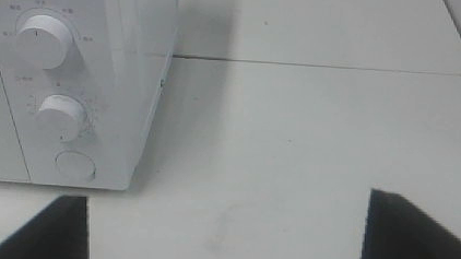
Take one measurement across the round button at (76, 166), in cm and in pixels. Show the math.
Physical size ≈ 3.6 cm
Edge pixels: (56, 159), (94, 172)
Size in pixels = sqrt((94 - 56)^2 + (172 - 159)^2) = 40 px
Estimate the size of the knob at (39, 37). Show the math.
Physical size ≈ 3.5 cm
Edge pixels: (23, 26), (65, 55)
Size in pixels = sqrt((65 - 23)^2 + (55 - 26)^2) = 51 px
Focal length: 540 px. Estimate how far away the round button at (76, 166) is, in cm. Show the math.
Depth = focal length * physical size / size in pixels = 540 * 3.6 / 40 = 48.6 cm
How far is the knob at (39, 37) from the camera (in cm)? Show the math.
Depth = focal length * physical size / size in pixels = 540 * 3.5 / 51 = 37.1 cm
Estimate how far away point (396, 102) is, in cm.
66.1
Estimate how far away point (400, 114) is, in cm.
64.2
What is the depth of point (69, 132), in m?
0.453
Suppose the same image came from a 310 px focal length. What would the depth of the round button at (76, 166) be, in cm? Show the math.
Depth = focal length * physical size / size in pixels = 310 * 3.6 / 40 = 27.9 cm
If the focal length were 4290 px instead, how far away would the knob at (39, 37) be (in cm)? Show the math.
Depth = focal length * physical size / size in pixels = 4290 * 3.5 / 51 = 294.4 cm
